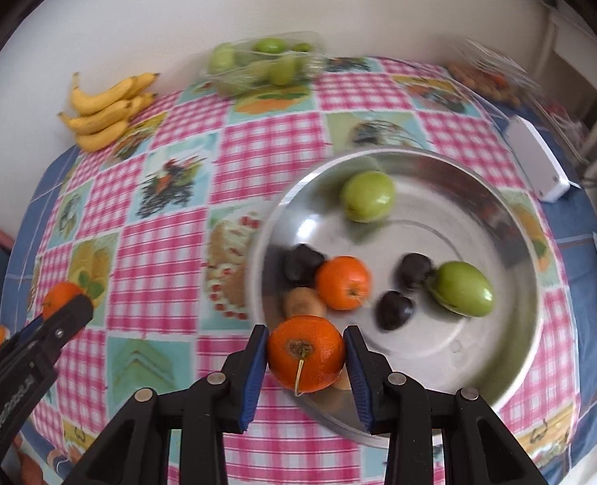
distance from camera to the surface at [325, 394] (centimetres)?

The surface at [325, 394] sits about 13.7 cm away.

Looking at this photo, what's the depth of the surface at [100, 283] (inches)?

The depth is 8.6 in.

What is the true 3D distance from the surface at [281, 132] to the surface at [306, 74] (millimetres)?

They're about 125 mm apart.

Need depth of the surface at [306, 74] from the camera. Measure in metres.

Around 0.300 m.

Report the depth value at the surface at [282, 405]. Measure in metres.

Somewhere near 0.149 m.

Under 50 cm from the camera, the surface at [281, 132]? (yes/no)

yes

